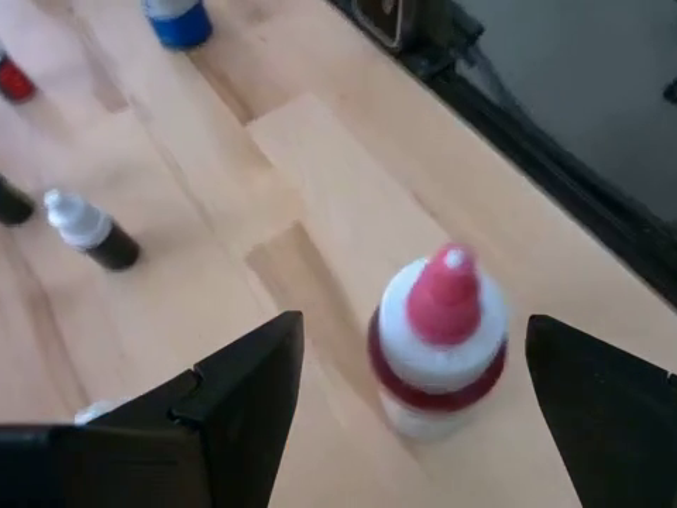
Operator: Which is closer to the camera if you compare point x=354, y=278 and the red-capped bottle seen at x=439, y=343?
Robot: red-capped bottle seen at x=439, y=343
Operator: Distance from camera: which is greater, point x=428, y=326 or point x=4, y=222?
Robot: point x=4, y=222
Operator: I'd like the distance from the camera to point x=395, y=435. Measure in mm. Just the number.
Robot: 180
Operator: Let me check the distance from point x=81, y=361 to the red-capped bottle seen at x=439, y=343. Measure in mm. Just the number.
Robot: 185
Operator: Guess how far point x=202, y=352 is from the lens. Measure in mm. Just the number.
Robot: 205
